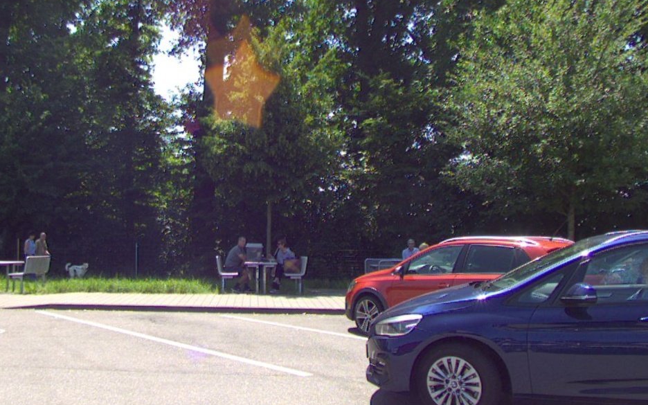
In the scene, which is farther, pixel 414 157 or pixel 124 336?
pixel 414 157

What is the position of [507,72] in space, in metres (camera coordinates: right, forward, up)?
(4.70, 19.62, 3.29)

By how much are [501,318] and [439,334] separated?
48 cm

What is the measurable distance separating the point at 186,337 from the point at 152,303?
3366 mm

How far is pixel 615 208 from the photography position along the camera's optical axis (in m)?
23.2

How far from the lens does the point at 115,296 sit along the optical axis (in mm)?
13866

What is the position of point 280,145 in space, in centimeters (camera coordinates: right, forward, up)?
(-118, 1797, 144)

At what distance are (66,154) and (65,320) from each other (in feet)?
62.5

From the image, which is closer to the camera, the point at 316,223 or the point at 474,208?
the point at 474,208

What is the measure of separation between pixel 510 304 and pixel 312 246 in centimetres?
2017

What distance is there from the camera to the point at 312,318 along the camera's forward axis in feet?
39.6

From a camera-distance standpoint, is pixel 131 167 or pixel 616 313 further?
pixel 131 167

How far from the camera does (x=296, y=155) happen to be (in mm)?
18068

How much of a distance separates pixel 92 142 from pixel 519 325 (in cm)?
2550

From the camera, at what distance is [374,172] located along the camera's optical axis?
25165 mm

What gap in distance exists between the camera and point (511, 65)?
857 inches

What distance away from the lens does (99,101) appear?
2649cm

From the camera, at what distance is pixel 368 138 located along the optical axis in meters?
28.6

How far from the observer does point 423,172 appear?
1033 inches

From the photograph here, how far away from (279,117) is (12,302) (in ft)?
28.5

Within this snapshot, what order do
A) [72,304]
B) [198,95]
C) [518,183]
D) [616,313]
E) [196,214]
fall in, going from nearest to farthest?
1. [616,313]
2. [72,304]
3. [518,183]
4. [196,214]
5. [198,95]

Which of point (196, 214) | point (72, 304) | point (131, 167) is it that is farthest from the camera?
point (131, 167)

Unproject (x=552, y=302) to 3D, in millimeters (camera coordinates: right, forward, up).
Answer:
(1725, 5759, -751)
